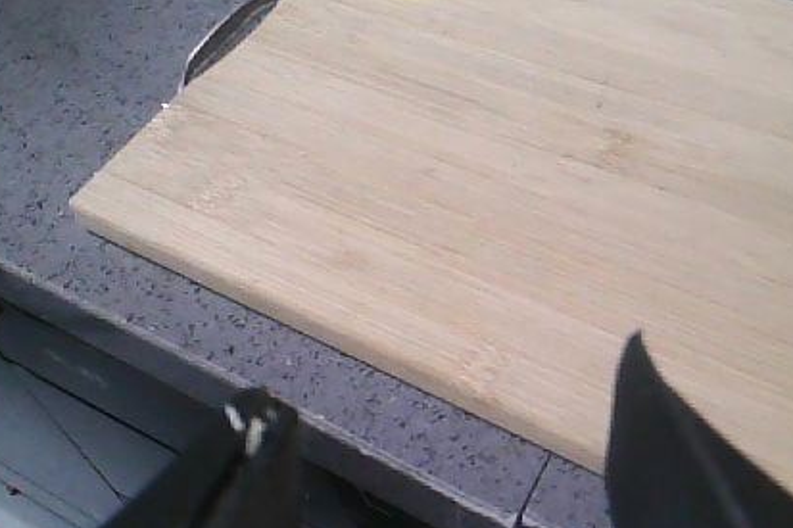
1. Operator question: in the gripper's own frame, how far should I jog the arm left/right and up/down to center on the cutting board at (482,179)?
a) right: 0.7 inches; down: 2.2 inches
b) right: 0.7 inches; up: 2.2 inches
a) right: 0.7 inches; down: 2.2 inches
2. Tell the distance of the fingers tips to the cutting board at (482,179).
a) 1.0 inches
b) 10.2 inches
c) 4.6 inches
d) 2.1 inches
b) 10.2 inches
